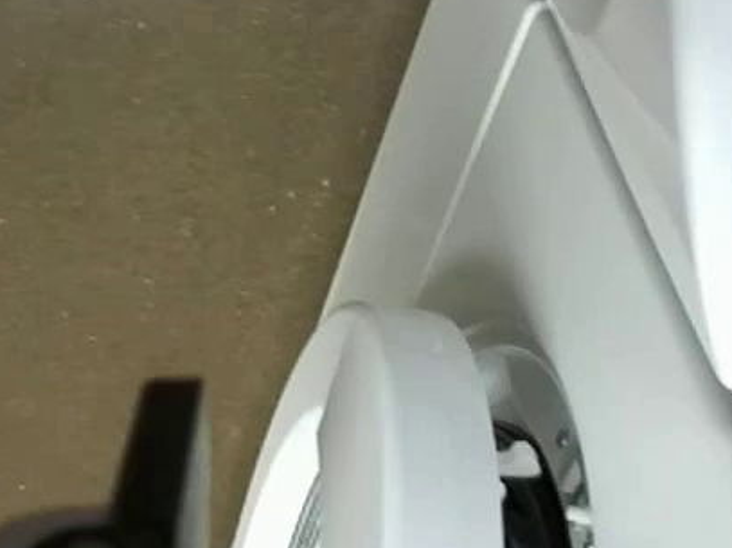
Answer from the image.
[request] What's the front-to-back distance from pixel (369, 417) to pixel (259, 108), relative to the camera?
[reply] 0.538 meters.
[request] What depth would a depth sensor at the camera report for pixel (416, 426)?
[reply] 0.460 meters.
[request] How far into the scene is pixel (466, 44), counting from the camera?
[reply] 0.805 meters.
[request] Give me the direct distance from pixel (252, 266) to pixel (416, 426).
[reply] 0.641 meters.
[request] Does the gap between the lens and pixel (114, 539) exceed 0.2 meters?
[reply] Nope.
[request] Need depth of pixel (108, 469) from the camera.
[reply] 1.186 meters.
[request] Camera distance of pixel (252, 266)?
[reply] 1.088 meters.
